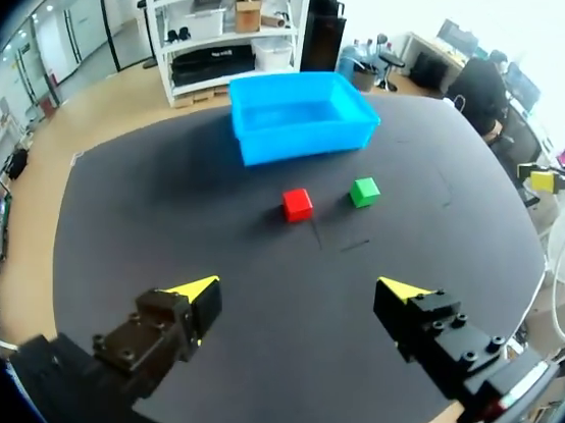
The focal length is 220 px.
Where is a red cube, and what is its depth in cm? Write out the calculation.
Location: (297, 204)
Endpoints: (294, 190), (300, 221)
Span in the image = √((300 − 294)² + (221 − 190)²) = 32 px
Real span ≈ 4.1 cm
Distance = focal length × real span ÷ span in the image = 220 × 4.1 ÷ 32 = 28.2 cm
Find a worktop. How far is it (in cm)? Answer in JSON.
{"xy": [164, 219], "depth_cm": 26.6}
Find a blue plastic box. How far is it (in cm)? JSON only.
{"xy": [303, 141], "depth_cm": 31.2}
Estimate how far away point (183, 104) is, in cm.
148.6
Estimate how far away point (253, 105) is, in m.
0.389
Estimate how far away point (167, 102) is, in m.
1.507
